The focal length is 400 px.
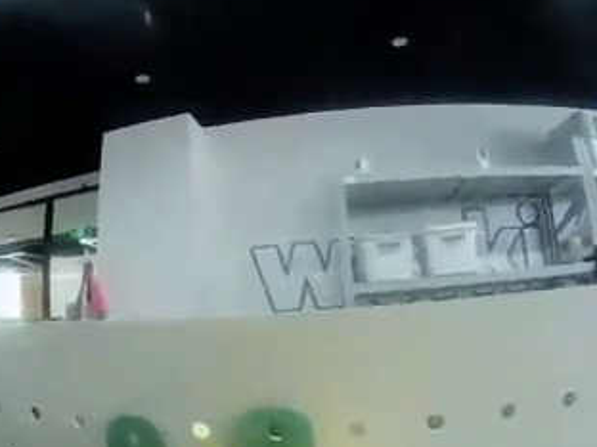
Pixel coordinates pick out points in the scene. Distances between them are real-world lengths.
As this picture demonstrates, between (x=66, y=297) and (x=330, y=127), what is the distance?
2886 mm

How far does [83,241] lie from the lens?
3.52m

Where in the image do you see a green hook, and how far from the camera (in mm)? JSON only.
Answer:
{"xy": [270, 438], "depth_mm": 115}

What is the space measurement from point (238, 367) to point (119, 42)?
8.556 feet

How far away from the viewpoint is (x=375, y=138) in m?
2.82

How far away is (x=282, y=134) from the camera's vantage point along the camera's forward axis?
2.92 metres

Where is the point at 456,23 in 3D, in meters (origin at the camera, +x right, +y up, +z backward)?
(0.989, 1.269, -2.181)

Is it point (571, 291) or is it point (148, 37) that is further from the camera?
point (148, 37)

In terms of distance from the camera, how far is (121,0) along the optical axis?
188.1cm

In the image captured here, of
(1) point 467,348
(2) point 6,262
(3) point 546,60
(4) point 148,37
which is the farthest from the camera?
(2) point 6,262

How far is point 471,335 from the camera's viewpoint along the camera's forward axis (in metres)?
0.12

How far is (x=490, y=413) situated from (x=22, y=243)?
15.161 ft

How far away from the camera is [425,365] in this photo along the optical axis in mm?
116

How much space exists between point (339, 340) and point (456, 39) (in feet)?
8.89

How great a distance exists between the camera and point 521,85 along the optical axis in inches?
104.15

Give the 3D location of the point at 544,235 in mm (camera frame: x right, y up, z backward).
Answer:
(1771, -41, -2536)

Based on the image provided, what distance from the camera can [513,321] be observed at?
0.12 meters

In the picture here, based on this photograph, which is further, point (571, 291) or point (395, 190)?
point (395, 190)
